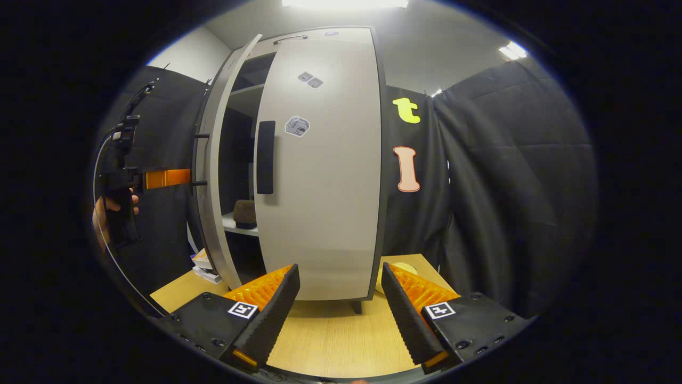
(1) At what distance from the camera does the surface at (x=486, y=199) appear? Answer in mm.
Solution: 675 millimeters
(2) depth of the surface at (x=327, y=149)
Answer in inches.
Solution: 13.3 inches
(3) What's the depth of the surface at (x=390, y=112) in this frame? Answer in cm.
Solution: 106.4 centimeters
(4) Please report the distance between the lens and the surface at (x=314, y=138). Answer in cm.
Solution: 33.0 centimeters
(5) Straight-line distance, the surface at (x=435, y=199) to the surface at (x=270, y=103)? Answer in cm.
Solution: 111.6 centimeters
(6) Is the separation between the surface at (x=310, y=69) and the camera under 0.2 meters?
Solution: no
